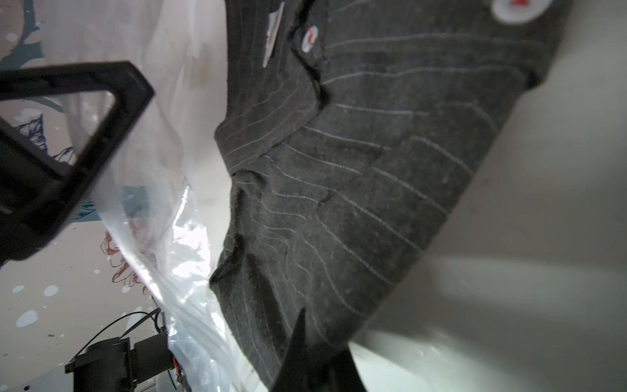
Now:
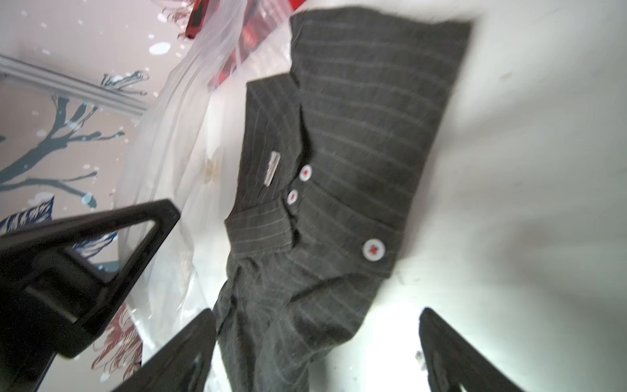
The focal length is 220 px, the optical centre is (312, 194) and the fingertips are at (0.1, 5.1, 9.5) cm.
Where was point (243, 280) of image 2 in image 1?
[248, 211]
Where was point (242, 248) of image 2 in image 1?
[239, 156]
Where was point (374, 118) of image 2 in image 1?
out of view
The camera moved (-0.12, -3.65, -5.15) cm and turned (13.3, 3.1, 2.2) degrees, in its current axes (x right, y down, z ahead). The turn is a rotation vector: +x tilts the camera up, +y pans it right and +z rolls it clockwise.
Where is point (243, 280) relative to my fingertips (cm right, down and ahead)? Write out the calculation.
In image 1: (248, 211)
Lens distortion: small, but non-square pixels can throw off triangulation
Depth by eye ≈ 23.8 cm
Right of the camera ≈ -7.5 cm
Down from the camera ≈ 8.7 cm
From the fingertips = (right, down, depth) - fingertips = (-7.5, 8.7, 23.8) - (0.1, 5.1, 9.5) = (-7.6, 3.6, 14.3) cm
Between the fingers? no
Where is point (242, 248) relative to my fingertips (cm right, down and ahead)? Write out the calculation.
In image 1: (239, 156)
Lens distortion: small, but non-square pixels can throw off triangulation
Depth by eye ≈ 23.3 cm
Right of the camera ≈ -7.5 cm
Down from the camera ≈ 5.3 cm
From the fingertips = (right, down, depth) - fingertips = (-7.5, 5.3, 23.3) - (0.1, 5.1, 9.5) = (-7.6, 0.2, 13.8) cm
Between the fingers? no
